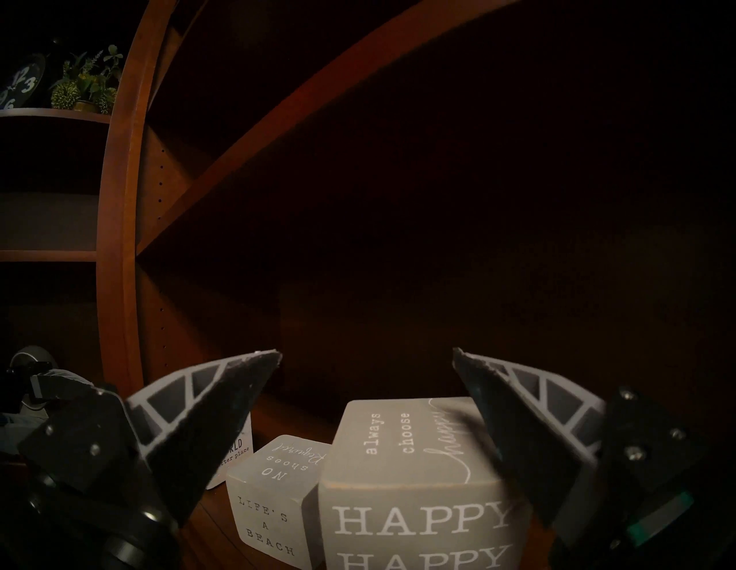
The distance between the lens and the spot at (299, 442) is 9.8 inches.
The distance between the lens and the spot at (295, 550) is 6.8 inches.
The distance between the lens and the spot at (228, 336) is 21.0 inches.
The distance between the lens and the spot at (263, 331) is 23.4 inches.
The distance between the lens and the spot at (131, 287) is 15.7 inches.
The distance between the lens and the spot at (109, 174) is 15.4 inches.
